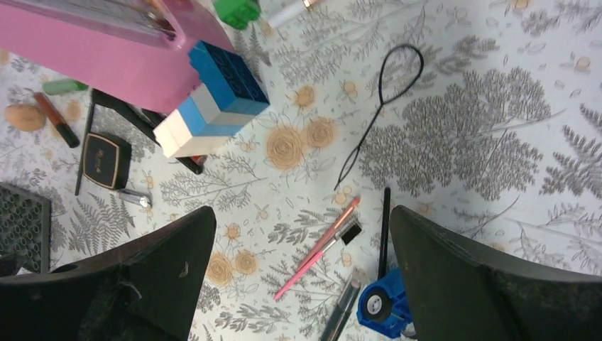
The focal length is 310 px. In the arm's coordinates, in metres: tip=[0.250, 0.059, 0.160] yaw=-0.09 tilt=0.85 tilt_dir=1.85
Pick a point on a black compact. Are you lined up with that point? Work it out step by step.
Black compact: at (107, 150)
Where the gripper would land, going straight down: (365, 178)
Gap right in the picture ~ -0.324 m
Gap up in the picture ~ 0.026 m
Picture right, in the arm's axes = (cos(yaw), sin(yaw)) = (cos(-0.09), sin(-0.09)) = (0.996, -0.090)
Picture up, in the arm's axes = (-sin(yaw), cos(yaw)) = (0.090, 0.996)
Move = gap right * picture right + gap up * picture up = -0.324 * (0.996, -0.090) + 0.026 * (0.090, 0.996) = (-0.320, 0.055) m
Goal = tip + move = (0.250, 0.059) + (-0.320, 0.055) = (-0.070, 0.114) m
Length of the move = sqrt((-0.320)**2 + 0.055**2) = 0.325 m
Lined up (within 0.02 m)? 0.325 >= 0.02, so no
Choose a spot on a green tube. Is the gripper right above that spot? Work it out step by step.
Green tube: at (59, 87)
Where the gripper would land, going straight down: (365, 178)
Gap right in the picture ~ -0.410 m
Gap up in the picture ~ 0.112 m
Picture right, in the arm's axes = (cos(yaw), sin(yaw)) = (cos(-0.09), sin(-0.09)) = (0.996, -0.090)
Picture up, in the arm's axes = (-sin(yaw), cos(yaw)) = (0.090, 0.996)
Move = gap right * picture right + gap up * picture up = -0.410 * (0.996, -0.090) + 0.112 * (0.090, 0.996) = (-0.398, 0.148) m
Goal = tip + move = (0.250, 0.059) + (-0.398, 0.148) = (-0.148, 0.207) m
Length of the move = sqrt((-0.398)**2 + 0.148**2) = 0.425 m
Lined up (within 0.02 m)? 0.425 >= 0.02, so no
